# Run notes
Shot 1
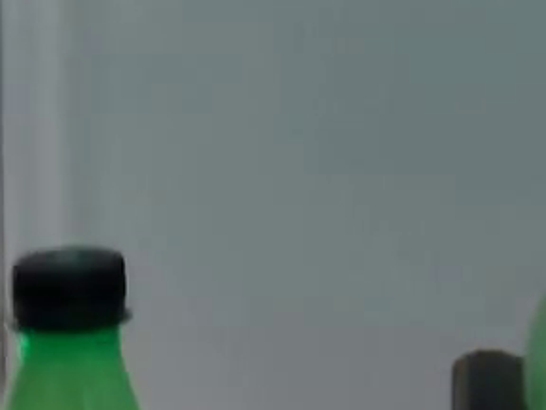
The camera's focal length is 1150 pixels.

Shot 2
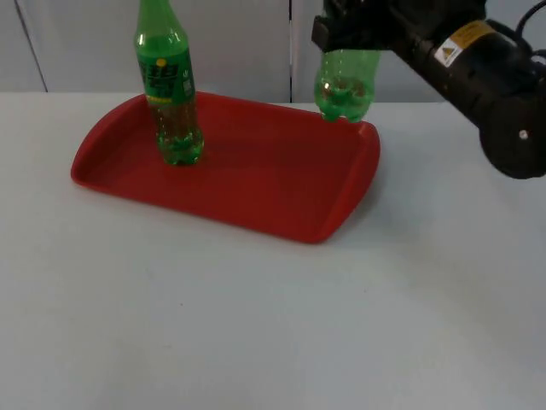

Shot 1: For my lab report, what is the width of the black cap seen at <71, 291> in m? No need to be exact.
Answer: 0.03 m
